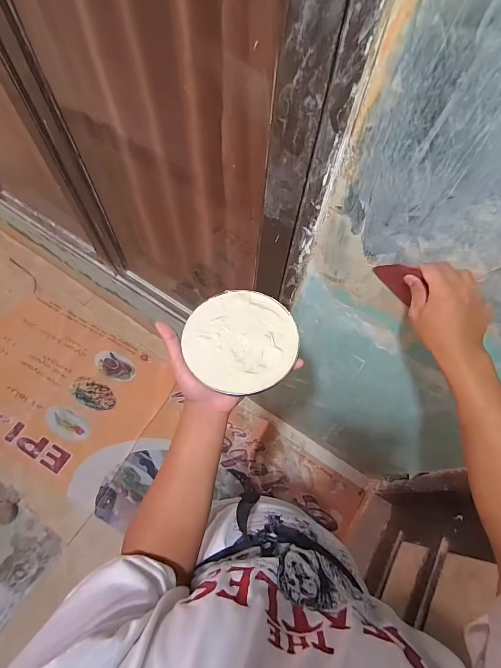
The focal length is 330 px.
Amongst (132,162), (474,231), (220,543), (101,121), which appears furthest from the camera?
(132,162)

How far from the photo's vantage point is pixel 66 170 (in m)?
0.924

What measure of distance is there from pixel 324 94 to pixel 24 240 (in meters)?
1.846

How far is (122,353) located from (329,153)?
1.392 m

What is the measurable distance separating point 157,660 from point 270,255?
613 millimetres

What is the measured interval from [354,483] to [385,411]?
2.222 ft

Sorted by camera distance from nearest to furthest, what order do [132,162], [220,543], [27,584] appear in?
[220,543] → [132,162] → [27,584]

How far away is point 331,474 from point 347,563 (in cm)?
98.4

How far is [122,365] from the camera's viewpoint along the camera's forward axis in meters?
1.562

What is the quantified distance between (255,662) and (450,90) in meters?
0.516

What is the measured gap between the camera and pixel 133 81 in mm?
870

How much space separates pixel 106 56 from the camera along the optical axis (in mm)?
807

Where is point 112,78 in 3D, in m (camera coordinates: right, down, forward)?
(-0.356, -0.660, 0.852)

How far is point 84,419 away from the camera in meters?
1.457

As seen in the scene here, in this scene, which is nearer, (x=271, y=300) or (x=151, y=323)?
(x=271, y=300)

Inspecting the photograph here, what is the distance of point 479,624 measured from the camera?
32.1 cm

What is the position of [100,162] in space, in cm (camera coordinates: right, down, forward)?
(-46.1, -52.9, 101.5)

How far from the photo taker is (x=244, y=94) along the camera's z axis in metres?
0.751

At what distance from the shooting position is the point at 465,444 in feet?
1.330

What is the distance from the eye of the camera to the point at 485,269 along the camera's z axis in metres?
0.432

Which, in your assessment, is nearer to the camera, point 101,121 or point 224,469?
point 101,121

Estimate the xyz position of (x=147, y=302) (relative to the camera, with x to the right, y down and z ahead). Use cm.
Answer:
(-42.9, -13.1, 138.2)
